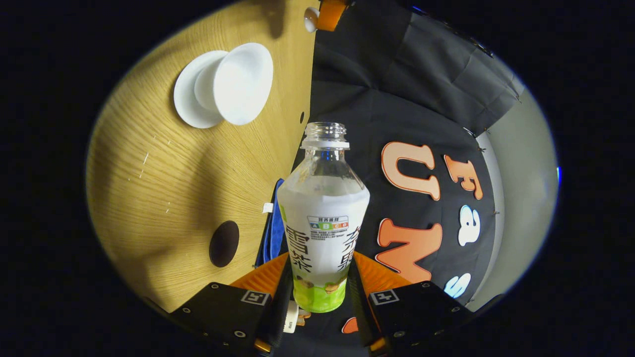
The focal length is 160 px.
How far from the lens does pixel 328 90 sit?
0.665 meters

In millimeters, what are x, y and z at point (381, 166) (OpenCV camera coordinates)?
(254, -73, 601)

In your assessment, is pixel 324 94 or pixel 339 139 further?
pixel 324 94

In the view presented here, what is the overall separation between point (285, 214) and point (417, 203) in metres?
0.608

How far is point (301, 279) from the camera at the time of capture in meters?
0.104

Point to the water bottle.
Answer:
[322,218]

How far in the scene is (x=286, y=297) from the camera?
0.252ft

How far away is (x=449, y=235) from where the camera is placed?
1.523 feet

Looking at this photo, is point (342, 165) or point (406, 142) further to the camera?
point (406, 142)

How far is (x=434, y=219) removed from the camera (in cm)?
50.2

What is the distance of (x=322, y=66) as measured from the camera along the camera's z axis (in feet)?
2.128

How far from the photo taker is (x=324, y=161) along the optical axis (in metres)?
0.090

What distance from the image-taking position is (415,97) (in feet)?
2.225

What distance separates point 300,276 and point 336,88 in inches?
32.95

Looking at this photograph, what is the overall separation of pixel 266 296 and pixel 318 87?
0.865 meters

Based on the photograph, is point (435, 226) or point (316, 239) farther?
point (435, 226)

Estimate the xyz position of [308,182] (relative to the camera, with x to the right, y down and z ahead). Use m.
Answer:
(-0.005, 0.000, 0.084)

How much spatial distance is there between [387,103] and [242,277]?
862mm
